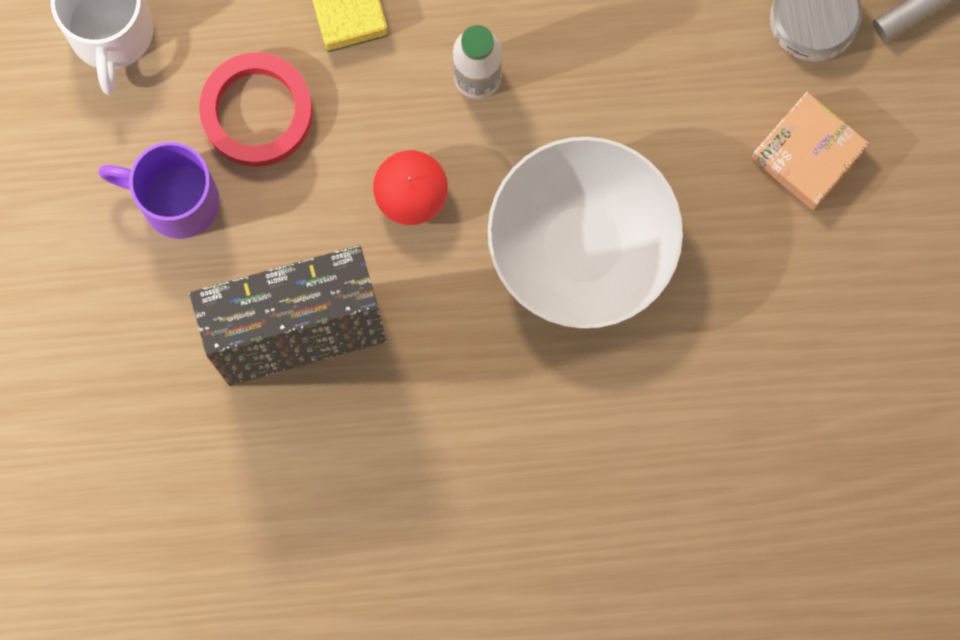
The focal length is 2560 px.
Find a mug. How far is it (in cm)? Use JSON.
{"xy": [105, 33], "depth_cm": 247.2}
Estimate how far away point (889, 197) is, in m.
2.450
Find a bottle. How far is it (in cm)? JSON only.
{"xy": [477, 62], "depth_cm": 235.8}
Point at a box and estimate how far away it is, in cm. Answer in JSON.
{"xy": [289, 316], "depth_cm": 222.3}
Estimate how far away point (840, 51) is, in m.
2.456
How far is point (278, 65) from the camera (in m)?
2.446
